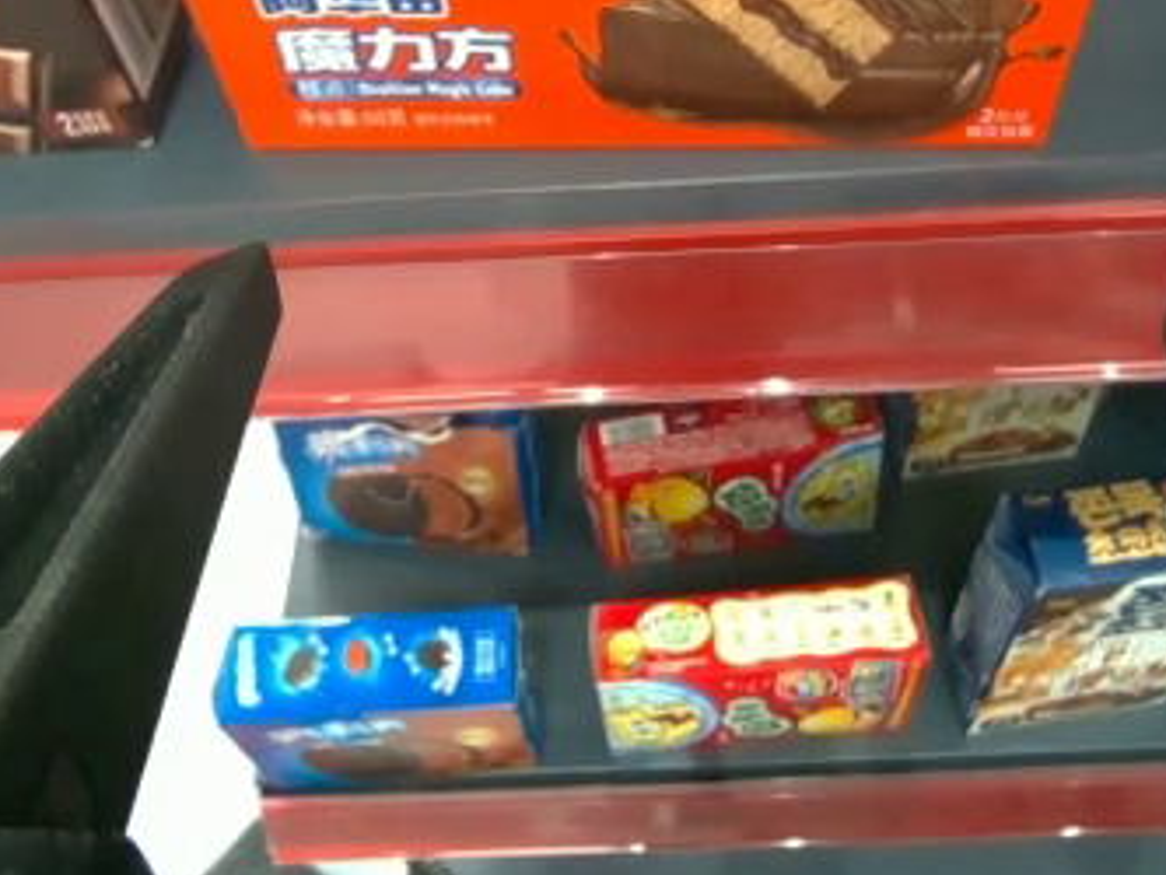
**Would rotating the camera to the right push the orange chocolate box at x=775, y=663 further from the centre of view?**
No.

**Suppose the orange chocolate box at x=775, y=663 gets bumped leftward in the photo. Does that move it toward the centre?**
Yes.

